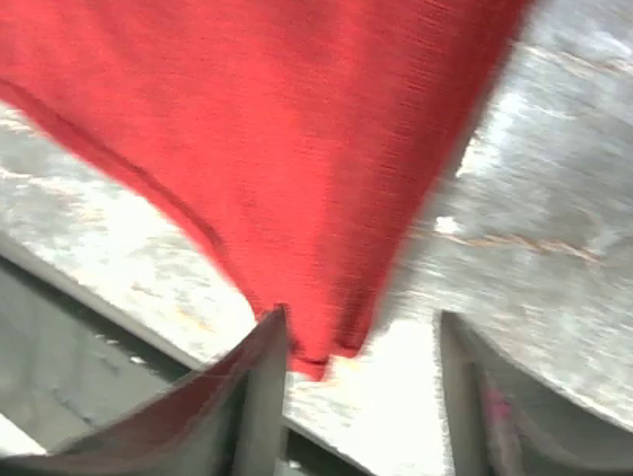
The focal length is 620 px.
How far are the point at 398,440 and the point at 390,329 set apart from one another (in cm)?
4.5

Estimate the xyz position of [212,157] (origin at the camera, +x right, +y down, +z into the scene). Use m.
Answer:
(-0.035, -0.028, 0.215)

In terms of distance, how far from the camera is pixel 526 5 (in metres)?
0.14

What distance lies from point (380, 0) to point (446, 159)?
0.147 feet

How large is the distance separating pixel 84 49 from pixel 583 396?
0.21 m

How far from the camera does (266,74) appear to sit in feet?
0.62

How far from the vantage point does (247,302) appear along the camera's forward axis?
0.23m

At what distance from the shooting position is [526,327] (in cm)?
17.0

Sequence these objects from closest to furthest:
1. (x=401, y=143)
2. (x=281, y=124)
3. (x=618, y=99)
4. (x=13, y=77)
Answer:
(x=618, y=99) → (x=401, y=143) → (x=281, y=124) → (x=13, y=77)

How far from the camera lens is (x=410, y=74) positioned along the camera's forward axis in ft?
0.52

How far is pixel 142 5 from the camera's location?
210 millimetres

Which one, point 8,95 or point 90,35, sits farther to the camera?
point 8,95

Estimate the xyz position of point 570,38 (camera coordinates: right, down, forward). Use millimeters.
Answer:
(59, -46, 137)

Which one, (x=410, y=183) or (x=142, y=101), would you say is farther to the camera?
(x=142, y=101)

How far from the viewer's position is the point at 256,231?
21.4 centimetres

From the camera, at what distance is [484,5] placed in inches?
5.62

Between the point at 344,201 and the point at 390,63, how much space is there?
46 mm

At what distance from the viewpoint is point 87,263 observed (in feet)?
0.94

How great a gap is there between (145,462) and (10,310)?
1.032ft

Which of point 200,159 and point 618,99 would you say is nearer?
point 618,99

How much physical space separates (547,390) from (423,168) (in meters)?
0.09

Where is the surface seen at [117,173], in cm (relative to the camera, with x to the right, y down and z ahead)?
(-7.8, -2.5, 24.9)

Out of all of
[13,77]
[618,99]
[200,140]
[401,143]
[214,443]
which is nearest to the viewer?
[214,443]
